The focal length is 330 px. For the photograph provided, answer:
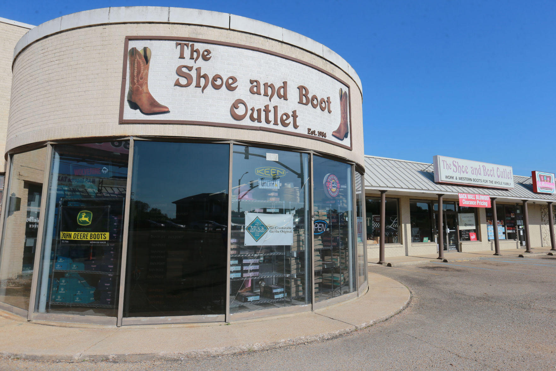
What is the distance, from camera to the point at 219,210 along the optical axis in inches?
245

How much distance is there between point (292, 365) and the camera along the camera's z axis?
4320 mm

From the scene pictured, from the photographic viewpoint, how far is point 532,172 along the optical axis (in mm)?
22484

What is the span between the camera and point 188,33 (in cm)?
649

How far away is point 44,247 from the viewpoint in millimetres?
6184

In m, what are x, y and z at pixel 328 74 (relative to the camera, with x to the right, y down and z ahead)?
(1.21, -2.68, 7.97)

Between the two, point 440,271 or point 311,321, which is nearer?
point 311,321

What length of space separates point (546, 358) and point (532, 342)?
2.29 feet

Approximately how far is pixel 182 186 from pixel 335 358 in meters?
3.82

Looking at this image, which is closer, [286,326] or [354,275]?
[286,326]

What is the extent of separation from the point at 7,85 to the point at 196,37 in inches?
278

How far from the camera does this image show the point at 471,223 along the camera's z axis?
21.0 m

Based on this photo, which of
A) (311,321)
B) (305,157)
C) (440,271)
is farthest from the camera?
(440,271)

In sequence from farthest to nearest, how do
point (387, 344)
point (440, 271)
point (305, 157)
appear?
1. point (440, 271)
2. point (305, 157)
3. point (387, 344)

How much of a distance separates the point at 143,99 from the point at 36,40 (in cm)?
307

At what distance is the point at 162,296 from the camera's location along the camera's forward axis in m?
5.86

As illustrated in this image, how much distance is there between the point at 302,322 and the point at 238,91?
4564 millimetres

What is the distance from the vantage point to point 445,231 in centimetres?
1972

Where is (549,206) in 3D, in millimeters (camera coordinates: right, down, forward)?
(18034, 1361, 21984)

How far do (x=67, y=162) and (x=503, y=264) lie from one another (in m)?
17.4

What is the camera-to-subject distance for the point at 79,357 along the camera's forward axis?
443 centimetres

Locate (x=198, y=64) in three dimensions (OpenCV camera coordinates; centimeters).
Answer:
(-154, -236, 645)
